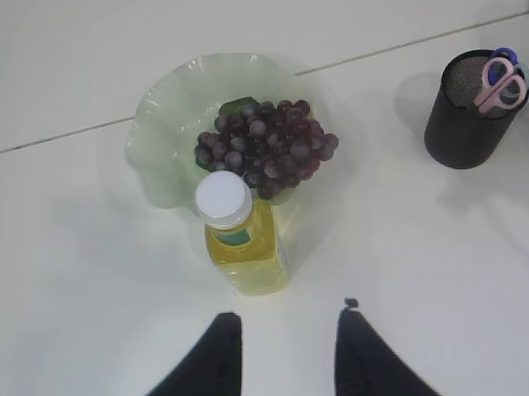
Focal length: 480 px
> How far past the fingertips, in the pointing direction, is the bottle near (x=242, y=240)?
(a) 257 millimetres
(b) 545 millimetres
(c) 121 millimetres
(a)
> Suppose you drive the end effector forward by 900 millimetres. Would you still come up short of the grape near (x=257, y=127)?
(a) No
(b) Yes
(a)
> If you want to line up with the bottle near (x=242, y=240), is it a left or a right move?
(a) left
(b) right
(a)
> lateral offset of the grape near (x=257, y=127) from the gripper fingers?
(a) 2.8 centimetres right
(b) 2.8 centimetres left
(b)
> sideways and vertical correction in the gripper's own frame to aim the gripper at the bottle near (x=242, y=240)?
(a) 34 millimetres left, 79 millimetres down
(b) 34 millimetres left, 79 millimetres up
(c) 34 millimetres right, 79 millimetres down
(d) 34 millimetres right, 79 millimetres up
(a)
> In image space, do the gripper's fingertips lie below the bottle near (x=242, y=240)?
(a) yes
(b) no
(a)
